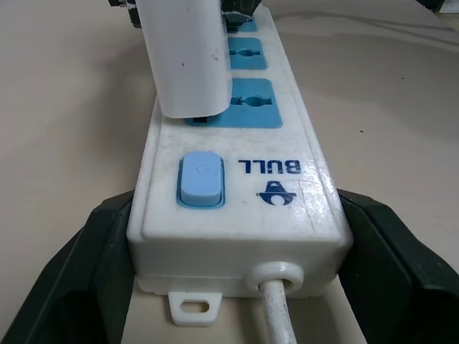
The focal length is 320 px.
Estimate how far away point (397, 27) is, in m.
0.252
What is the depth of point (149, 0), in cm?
7.6
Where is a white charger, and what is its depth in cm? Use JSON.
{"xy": [184, 51], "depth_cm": 8.5}
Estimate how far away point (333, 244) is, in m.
0.076
